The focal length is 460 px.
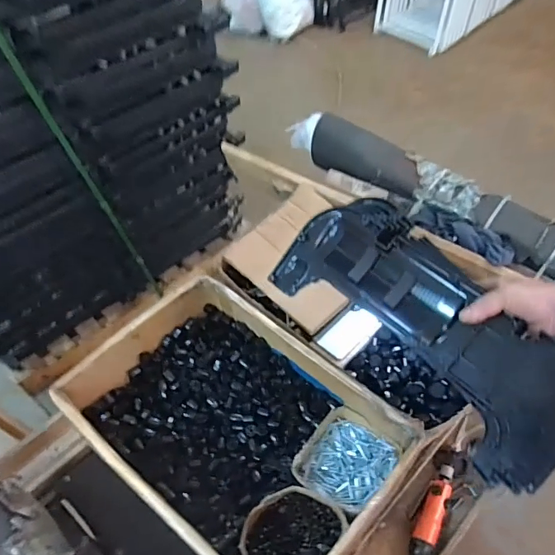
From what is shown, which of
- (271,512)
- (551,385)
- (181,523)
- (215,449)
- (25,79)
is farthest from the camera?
(25,79)

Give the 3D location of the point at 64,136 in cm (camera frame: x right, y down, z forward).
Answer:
(-52.9, -34.2, 128.7)

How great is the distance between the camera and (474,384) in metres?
0.569

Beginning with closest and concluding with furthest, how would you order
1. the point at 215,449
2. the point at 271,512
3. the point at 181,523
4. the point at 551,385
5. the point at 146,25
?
the point at 551,385 < the point at 181,523 < the point at 271,512 < the point at 215,449 < the point at 146,25

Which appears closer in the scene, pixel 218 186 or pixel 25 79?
pixel 25 79

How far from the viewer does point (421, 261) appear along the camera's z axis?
663 mm

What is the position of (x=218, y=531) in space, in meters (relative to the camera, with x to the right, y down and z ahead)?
(-0.099, 0.435, 0.742)

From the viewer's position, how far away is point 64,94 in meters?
1.254

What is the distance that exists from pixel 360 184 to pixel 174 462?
0.744 metres

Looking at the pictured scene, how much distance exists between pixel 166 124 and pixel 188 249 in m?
0.474

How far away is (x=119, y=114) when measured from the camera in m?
1.442

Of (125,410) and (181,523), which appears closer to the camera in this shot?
(181,523)

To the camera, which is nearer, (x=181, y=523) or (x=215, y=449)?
(x=181, y=523)

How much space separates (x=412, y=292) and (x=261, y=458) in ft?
1.337

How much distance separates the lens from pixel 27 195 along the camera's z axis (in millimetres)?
1336

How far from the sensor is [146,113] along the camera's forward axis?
155.9cm

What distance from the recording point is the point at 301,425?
0.814 metres

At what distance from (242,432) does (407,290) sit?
408 mm

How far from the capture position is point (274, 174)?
3.648 feet

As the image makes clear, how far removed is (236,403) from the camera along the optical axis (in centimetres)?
84.8

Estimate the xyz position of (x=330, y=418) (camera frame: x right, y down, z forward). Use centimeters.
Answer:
(9.9, 25.8, 80.0)

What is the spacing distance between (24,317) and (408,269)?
57.88 inches

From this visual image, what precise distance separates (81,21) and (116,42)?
14.8cm
